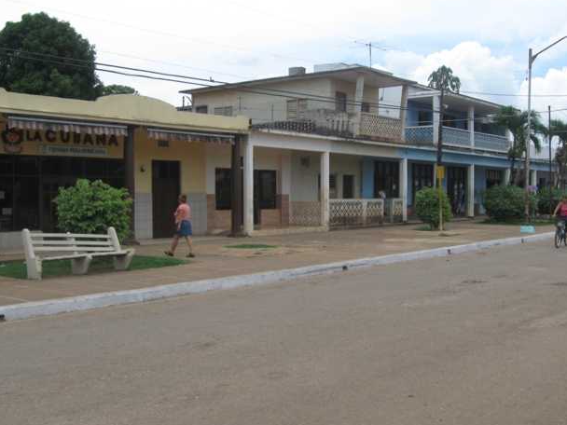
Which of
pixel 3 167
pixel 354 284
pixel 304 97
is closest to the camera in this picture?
pixel 354 284

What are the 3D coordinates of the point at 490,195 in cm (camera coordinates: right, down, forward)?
(1035, -86, 3266)

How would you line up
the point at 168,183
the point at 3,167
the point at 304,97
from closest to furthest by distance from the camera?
1. the point at 3,167
2. the point at 168,183
3. the point at 304,97

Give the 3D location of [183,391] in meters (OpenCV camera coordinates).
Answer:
(-0.86, 1.53, 5.70)

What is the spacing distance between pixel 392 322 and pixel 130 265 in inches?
303

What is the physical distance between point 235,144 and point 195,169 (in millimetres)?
1949

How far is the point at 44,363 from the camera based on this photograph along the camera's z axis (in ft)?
22.3

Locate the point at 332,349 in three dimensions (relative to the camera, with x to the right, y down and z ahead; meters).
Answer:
(0.53, 1.48, 7.16)

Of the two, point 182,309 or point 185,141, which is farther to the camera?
point 185,141

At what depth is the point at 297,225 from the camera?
2703cm

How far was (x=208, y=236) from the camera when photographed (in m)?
23.5

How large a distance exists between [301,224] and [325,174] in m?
2.34

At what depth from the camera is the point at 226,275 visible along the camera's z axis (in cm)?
1322

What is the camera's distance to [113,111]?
18.8m

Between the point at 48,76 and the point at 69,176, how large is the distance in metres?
15.4

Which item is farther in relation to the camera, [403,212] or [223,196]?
[403,212]

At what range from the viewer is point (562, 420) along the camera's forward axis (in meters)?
4.90

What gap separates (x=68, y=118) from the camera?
17.7 metres

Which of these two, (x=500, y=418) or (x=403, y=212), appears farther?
(x=403, y=212)

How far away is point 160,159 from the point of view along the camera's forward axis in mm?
22484

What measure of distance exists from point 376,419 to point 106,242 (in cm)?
1024

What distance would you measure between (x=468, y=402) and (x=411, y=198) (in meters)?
31.2

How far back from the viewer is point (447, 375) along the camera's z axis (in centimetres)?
607
